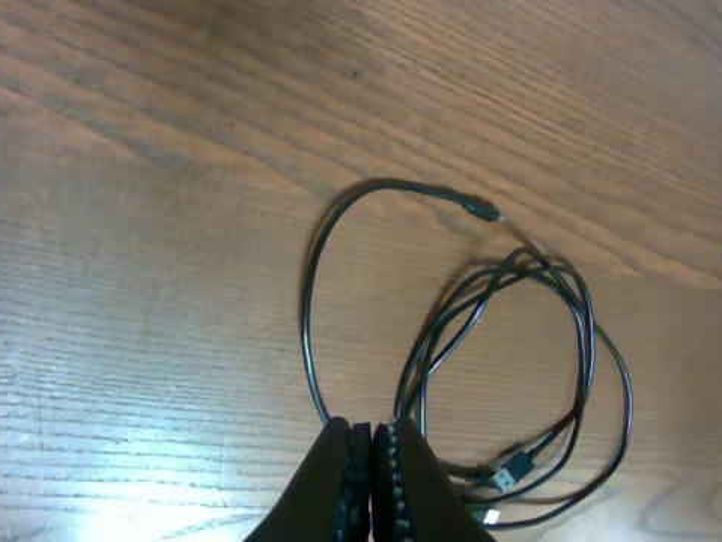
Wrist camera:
How far away from the viewer does the point at x=670, y=356 sit? I need it in inches. Digits only.
Answer: 16.5
What's the distance from my viewpoint to the point at x=704, y=363? I need it in inches. Digits only.
Answer: 17.4
Please compute the straight-line distance between the point at x=44, y=496 and the point at x=670, y=356. I need it in inches. Digits only.
Answer: 18.2
Quick one: the point at x=8, y=237 nearer the lens than the point at x=432, y=475? True or false?
Answer: false
Estimate how far the point at x=704, y=363 lies from the point at x=8, y=246 in the physical scene. I need it in inches. Digits only.
Answer: 21.0
